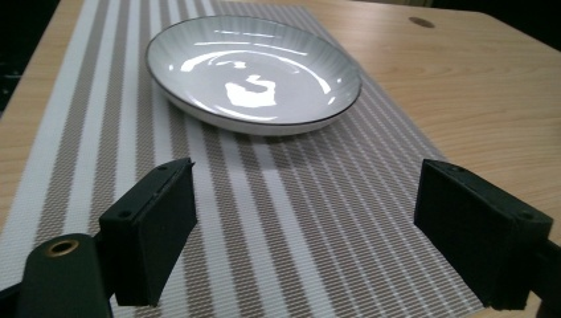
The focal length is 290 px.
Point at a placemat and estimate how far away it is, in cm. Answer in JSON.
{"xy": [306, 248], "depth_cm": 16.4}
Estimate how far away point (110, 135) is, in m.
0.196
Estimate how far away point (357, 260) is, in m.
0.164
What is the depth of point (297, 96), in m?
0.261
